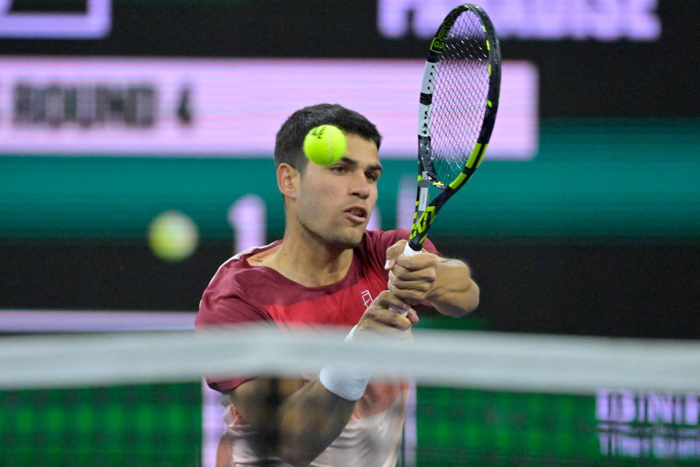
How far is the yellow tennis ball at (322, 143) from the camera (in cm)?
655.0
